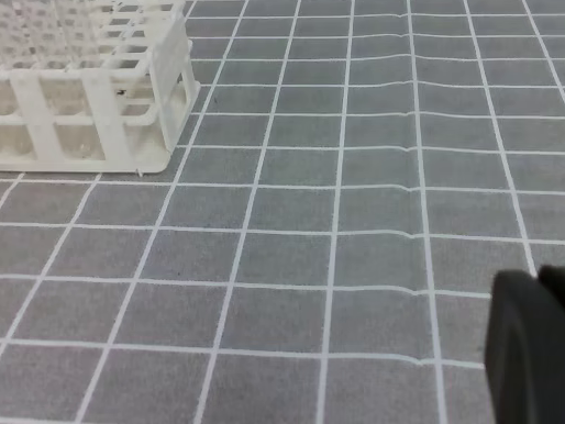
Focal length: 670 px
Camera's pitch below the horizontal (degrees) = 40
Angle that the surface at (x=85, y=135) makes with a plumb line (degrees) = 5
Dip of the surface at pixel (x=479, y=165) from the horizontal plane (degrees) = 0
